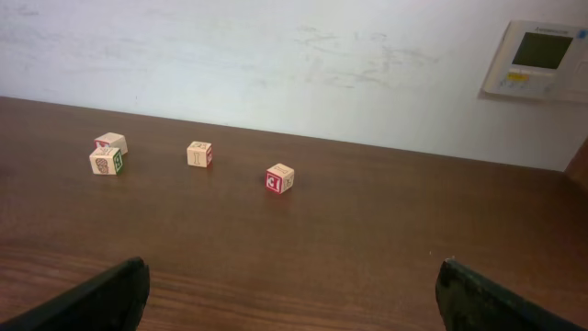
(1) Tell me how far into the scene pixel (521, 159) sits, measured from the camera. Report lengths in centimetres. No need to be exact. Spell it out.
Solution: Sixty-three centimetres.
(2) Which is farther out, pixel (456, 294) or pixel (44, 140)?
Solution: Pixel (44, 140).
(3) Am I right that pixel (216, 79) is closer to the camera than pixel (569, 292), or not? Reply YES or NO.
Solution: NO.
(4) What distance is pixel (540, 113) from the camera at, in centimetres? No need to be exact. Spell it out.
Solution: Fifty-eight centimetres.
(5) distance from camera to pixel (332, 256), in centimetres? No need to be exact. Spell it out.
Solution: Thirty-four centimetres.
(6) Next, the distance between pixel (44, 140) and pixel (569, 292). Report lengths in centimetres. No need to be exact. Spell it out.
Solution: Seventy-seven centimetres.
